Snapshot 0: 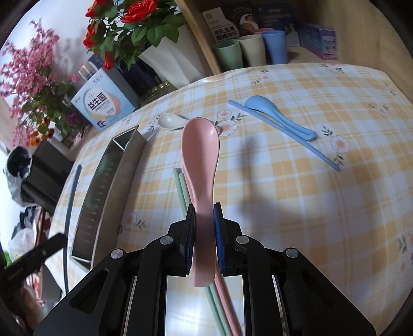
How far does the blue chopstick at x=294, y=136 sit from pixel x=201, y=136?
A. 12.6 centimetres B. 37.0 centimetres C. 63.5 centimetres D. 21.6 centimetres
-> A. 12.6 centimetres
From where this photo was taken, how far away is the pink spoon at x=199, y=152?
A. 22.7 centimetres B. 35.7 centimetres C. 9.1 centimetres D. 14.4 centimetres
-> D. 14.4 centimetres
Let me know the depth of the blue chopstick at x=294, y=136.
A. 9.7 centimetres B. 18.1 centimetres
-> B. 18.1 centimetres
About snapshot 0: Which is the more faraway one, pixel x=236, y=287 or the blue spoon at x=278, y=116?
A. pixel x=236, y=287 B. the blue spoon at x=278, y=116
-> B. the blue spoon at x=278, y=116
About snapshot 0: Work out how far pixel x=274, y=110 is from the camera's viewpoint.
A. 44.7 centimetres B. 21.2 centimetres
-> B. 21.2 centimetres
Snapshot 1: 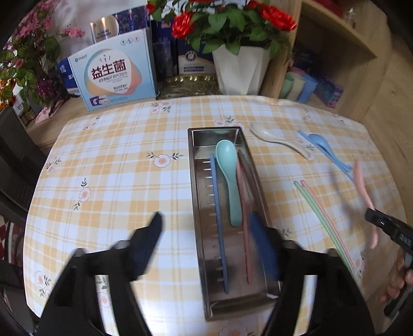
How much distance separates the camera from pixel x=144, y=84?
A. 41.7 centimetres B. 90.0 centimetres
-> A. 41.7 centimetres
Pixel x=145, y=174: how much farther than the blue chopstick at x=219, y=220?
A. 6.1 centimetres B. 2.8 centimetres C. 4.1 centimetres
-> C. 4.1 centimetres
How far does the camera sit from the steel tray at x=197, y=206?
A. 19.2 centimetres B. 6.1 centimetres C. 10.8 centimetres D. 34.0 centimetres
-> A. 19.2 centimetres
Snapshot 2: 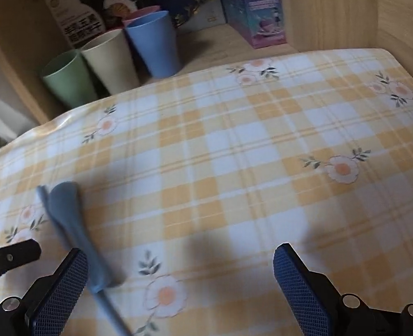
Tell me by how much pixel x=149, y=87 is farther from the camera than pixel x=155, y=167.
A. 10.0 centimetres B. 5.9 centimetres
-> A. 10.0 centimetres
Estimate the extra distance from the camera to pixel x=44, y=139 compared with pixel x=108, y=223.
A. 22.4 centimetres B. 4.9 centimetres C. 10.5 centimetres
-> C. 10.5 centimetres
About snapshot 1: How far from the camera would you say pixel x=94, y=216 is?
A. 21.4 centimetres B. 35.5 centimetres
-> A. 21.4 centimetres
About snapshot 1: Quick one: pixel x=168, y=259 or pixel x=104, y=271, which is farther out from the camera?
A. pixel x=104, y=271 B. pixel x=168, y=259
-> B. pixel x=168, y=259
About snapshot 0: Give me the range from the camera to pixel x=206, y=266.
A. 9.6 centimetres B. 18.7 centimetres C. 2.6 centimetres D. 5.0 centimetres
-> A. 9.6 centimetres
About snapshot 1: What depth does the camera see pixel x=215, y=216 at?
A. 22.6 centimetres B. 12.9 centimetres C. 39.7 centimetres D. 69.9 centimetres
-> A. 22.6 centimetres
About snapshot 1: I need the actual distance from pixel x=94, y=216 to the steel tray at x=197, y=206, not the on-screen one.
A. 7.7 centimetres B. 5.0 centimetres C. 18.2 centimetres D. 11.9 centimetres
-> C. 18.2 centimetres
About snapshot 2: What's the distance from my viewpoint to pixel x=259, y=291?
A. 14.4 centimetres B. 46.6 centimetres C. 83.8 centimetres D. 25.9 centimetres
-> A. 14.4 centimetres
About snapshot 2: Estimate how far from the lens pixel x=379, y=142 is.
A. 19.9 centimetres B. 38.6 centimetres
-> A. 19.9 centimetres
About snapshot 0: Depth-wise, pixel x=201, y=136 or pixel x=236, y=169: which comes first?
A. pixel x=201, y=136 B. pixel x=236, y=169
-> A. pixel x=201, y=136
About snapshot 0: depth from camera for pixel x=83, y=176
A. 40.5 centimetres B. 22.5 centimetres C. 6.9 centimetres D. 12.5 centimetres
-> A. 40.5 centimetres
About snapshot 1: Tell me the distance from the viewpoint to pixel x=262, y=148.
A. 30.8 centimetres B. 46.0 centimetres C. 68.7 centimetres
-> A. 30.8 centimetres
